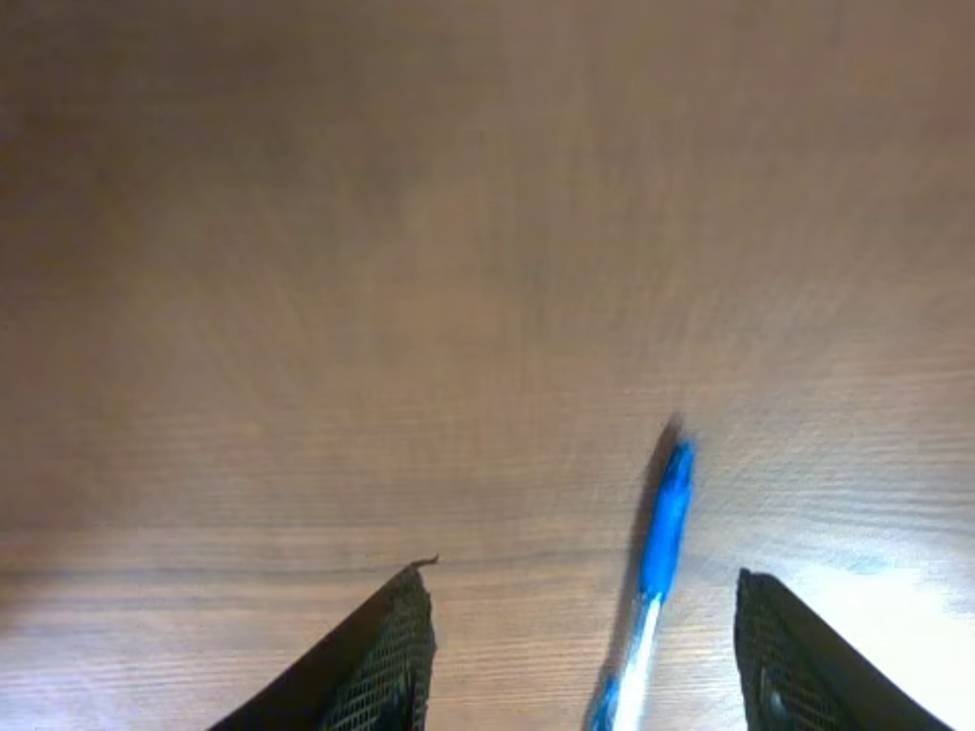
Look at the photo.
Q1. how far is the blue-capped marker at (659,571) off the gripper centerline, left or right? Report lengths in centimeters. Round it. Just the number. Positive means right.
A1. +2

Q2. By how much should the gripper move forward to bring its tips level with the blue-capped marker at (659,571)? Report lengths in centimeters. Round it. Just the number.
A2. 10

